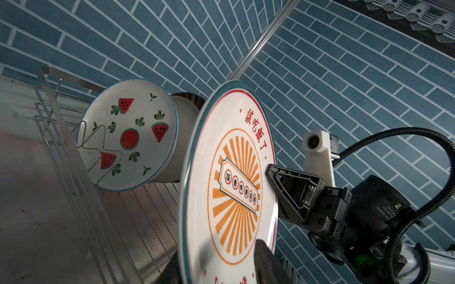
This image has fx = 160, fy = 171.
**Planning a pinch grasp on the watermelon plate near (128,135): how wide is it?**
approx. 3.7 cm

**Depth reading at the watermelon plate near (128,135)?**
approx. 30.9 cm

